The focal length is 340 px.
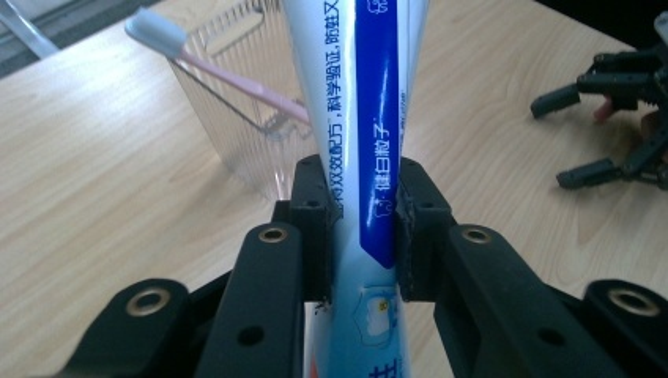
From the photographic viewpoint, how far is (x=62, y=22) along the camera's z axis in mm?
1252

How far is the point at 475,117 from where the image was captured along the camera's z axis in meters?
0.34

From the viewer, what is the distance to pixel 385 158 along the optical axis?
3.49 inches

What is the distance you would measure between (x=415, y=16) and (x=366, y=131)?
1.26 inches

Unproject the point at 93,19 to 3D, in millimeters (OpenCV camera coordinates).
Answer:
(-899, -635, 1268)

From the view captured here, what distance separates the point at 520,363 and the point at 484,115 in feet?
1.10

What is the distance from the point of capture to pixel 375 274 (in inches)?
3.52

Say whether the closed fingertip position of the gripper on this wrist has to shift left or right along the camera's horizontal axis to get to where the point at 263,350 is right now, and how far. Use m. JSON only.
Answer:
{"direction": "left", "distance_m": 0.020}

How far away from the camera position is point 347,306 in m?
0.09

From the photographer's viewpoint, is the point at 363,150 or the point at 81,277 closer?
the point at 363,150

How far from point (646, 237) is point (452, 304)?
12.58 inches

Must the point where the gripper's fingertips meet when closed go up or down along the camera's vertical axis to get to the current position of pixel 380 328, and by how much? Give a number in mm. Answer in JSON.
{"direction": "down", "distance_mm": 34}

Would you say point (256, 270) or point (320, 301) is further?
point (320, 301)

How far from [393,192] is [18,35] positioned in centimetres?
162.3

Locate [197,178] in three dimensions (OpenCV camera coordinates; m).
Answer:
(-0.116, -0.009, 0.290)

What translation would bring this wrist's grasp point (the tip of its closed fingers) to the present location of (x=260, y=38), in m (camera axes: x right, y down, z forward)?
(-0.064, -0.114, 0.142)

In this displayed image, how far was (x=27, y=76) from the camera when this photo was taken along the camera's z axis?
0.33m

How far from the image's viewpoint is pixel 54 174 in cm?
28.4

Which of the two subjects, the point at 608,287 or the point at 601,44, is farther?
the point at 601,44

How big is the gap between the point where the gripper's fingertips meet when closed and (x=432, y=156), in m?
0.22

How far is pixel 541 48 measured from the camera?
0.40 m

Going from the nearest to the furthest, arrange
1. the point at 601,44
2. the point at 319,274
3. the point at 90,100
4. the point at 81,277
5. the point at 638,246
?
the point at 319,274, the point at 81,277, the point at 638,246, the point at 90,100, the point at 601,44

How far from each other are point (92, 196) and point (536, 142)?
0.40 metres

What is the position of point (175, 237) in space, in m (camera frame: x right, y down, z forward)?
(-0.123, 0.037, 0.265)

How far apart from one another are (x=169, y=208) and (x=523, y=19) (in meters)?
0.46

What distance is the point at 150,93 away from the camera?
332mm

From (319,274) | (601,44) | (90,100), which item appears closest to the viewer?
(319,274)
